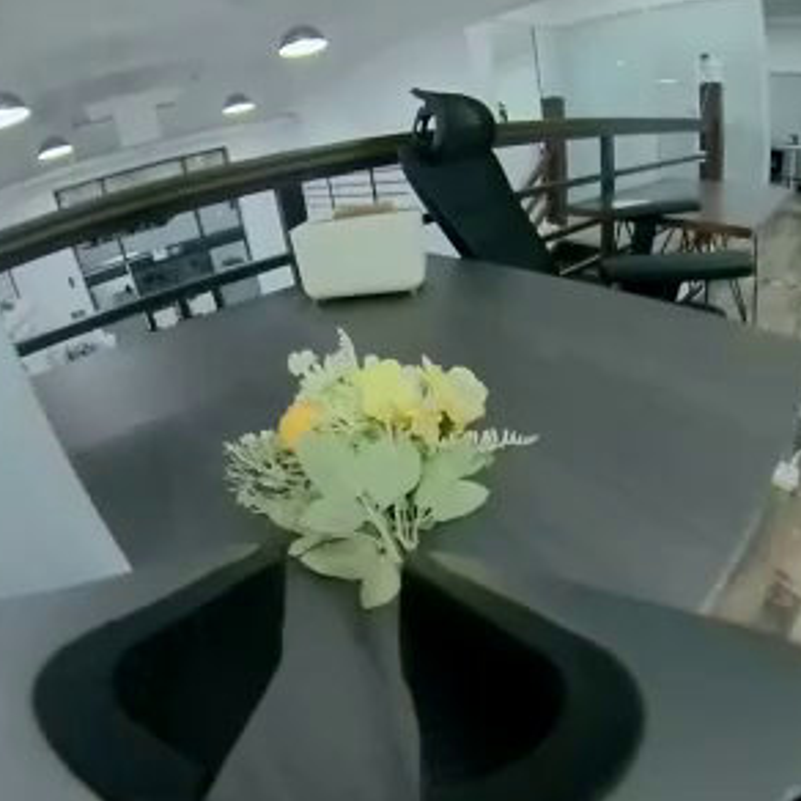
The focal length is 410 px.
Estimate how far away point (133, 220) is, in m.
0.72
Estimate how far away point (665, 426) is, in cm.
29.2
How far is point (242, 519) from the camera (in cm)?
29.4
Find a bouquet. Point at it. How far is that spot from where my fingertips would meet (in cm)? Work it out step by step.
Where the fingertips would meet: at (329, 540), depth ≈ 10.7 cm
Bouquet: at (368, 451), depth ≈ 22.8 cm
Forward = object depth - fingertip depth = 22.8 - 10.7 = 12.1 cm
Right of the fingertips ≈ 1.5 cm
Down from the fingertips ≈ 0.6 cm
Straight-line distance = √(forward² + right² + down²) = √(12.1² + 1.5² + 0.6²) = 12.2 cm
